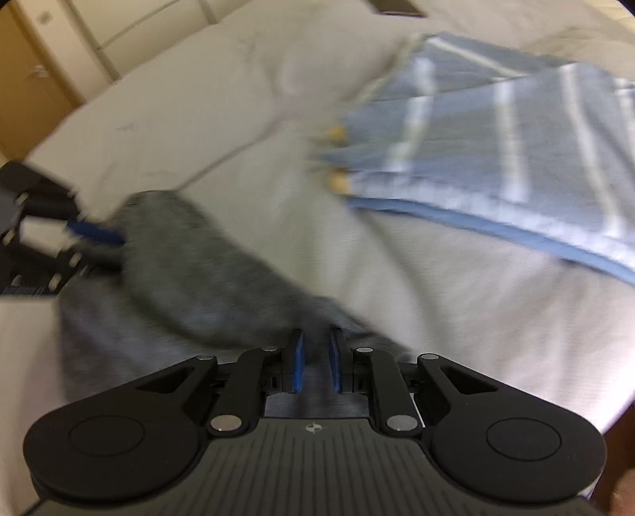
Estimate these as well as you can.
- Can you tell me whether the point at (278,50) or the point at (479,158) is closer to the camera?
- The point at (479,158).
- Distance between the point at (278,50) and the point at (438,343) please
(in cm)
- 51.8 cm.
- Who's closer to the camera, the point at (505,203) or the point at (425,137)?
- The point at (505,203).
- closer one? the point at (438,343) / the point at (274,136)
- The point at (438,343).
